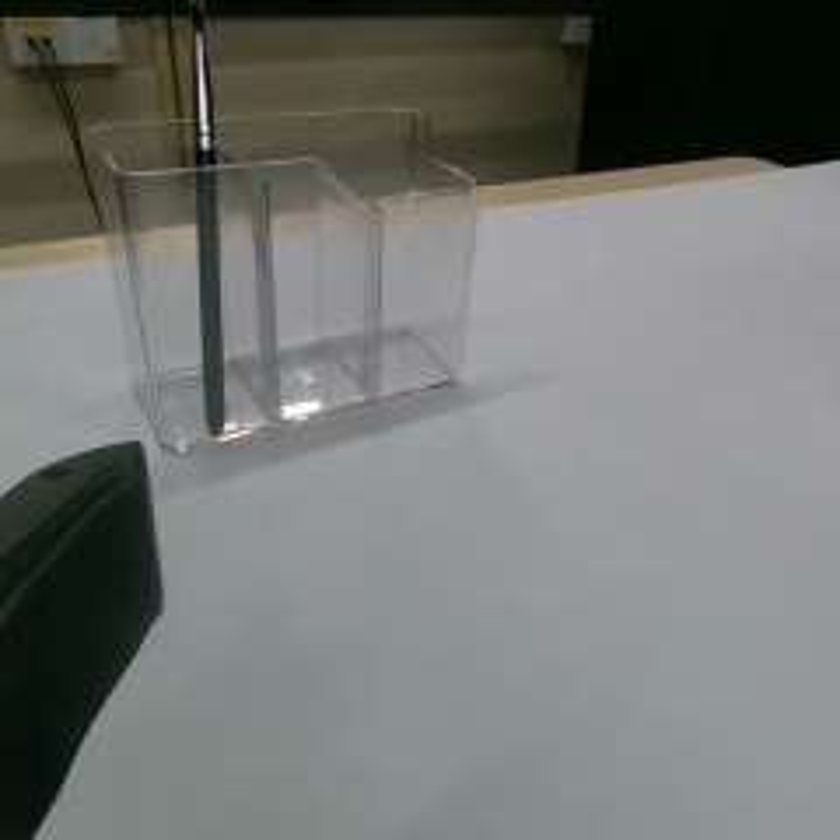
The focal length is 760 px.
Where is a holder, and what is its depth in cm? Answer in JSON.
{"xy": [344, 208], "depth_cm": 25.6}
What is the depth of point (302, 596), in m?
0.223
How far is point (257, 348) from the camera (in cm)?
26.7
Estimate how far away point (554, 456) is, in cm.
28.9
